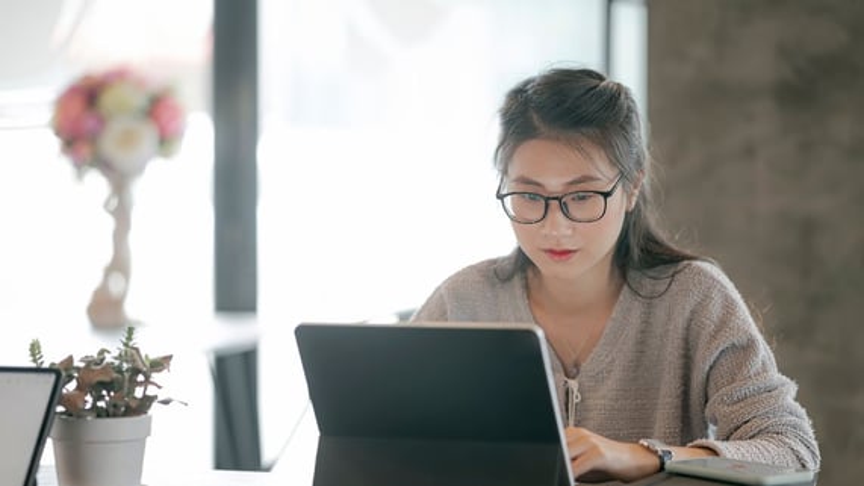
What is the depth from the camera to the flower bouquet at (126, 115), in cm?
349.7
